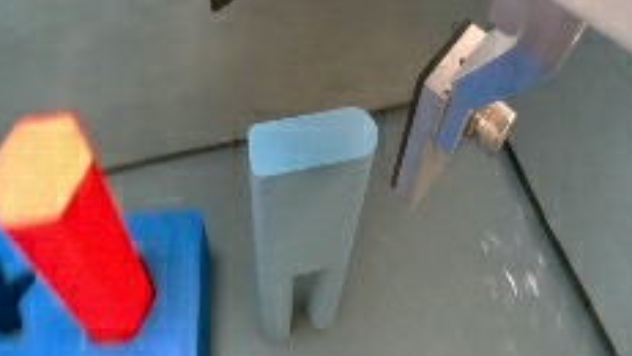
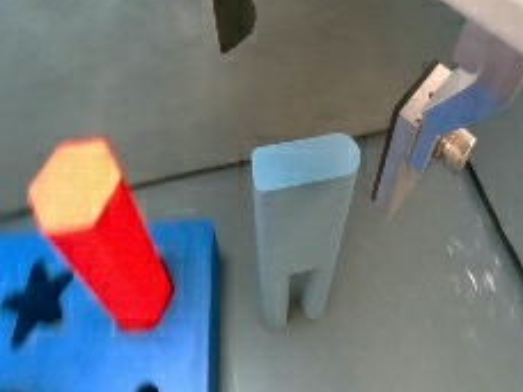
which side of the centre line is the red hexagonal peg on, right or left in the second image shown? left
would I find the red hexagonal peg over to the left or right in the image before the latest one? left
